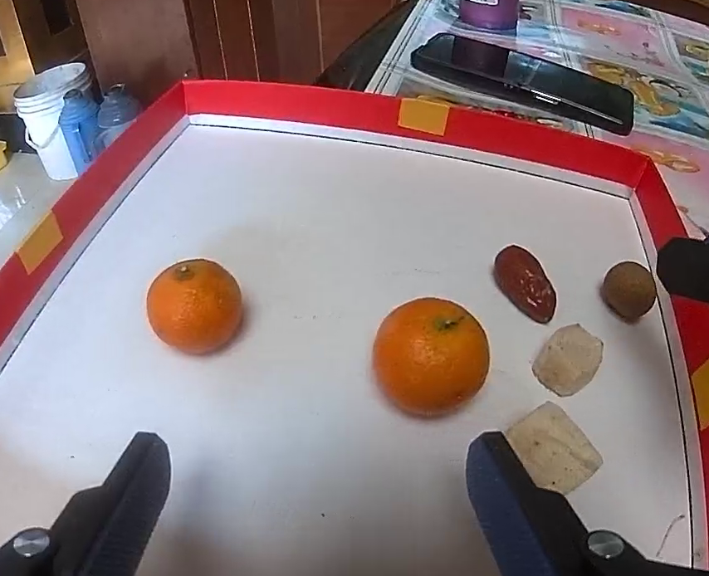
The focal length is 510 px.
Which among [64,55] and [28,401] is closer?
[28,401]

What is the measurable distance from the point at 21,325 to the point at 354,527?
0.144m

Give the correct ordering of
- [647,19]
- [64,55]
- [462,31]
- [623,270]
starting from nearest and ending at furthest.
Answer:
[623,270] → [462,31] → [647,19] → [64,55]

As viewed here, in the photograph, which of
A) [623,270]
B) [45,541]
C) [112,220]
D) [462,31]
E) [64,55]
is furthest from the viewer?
[64,55]

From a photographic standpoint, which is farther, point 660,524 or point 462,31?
point 462,31

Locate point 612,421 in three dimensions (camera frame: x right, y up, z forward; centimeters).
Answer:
(9.1, -4.5, 15.8)

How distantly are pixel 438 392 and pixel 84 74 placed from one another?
5.936 ft

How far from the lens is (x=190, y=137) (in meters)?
0.266

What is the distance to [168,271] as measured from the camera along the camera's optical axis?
15.7 cm

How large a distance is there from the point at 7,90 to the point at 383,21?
193.2cm

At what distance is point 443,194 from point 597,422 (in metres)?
0.127

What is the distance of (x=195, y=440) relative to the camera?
14.6 centimetres

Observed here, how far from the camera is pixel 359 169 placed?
24.8 cm

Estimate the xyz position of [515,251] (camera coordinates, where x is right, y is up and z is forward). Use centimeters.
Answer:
(6.2, 1.4, 19.0)

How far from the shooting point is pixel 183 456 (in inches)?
5.60

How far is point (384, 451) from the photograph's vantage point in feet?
0.485

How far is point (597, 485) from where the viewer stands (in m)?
0.142

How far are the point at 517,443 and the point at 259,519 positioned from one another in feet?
0.246

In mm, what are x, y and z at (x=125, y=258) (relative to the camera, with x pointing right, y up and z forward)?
(-95, 13, 199)

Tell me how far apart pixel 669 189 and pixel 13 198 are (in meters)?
2.007

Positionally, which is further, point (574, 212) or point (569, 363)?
point (574, 212)

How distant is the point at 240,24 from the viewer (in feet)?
4.346

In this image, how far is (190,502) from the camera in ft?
0.434
